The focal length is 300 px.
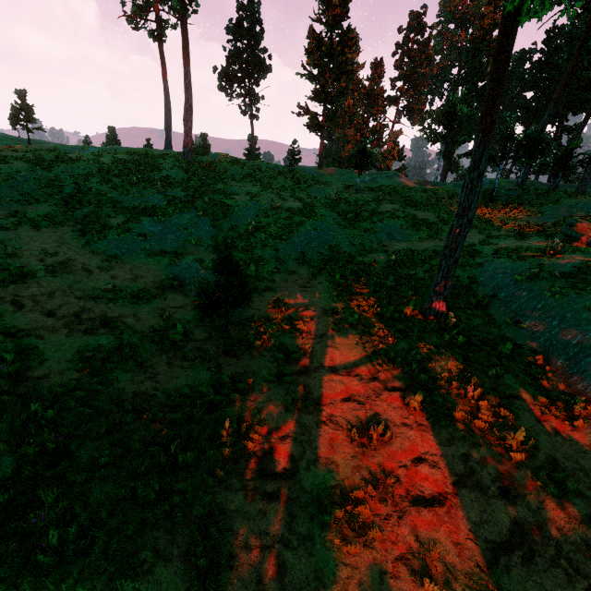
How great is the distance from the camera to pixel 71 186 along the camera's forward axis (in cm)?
2016

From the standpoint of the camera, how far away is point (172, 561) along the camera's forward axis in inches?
176

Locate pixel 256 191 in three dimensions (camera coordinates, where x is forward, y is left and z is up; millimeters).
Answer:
(23609, 3136, 8300)

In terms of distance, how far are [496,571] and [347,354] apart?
18.7ft

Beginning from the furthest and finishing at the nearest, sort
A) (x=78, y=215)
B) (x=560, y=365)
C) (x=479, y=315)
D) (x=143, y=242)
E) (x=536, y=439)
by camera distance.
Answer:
(x=78, y=215) → (x=143, y=242) → (x=479, y=315) → (x=560, y=365) → (x=536, y=439)

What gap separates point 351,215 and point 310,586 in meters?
19.7

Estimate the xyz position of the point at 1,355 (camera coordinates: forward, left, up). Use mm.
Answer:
(7320, 7286, -1476)

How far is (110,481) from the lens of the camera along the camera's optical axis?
5457 millimetres

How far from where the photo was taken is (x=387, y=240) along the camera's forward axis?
63.5 feet

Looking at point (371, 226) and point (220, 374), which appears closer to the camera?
point (220, 374)

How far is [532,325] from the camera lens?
10.3 m

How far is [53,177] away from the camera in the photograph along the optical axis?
20344 mm

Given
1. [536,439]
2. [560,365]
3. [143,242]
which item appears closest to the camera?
[536,439]

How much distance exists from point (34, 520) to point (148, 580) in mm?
2066

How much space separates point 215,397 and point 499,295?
11676mm

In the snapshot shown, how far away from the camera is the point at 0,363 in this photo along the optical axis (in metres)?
7.20

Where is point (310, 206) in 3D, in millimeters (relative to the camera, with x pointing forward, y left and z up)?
(21922, -1130, 6611)

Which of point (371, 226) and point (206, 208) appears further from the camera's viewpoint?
point (371, 226)

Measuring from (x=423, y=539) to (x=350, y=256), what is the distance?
13.4m

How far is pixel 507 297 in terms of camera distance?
1174cm

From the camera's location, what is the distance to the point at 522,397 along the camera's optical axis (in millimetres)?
8211

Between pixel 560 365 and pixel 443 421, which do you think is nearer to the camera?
pixel 443 421

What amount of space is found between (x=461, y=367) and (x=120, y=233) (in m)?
15.9
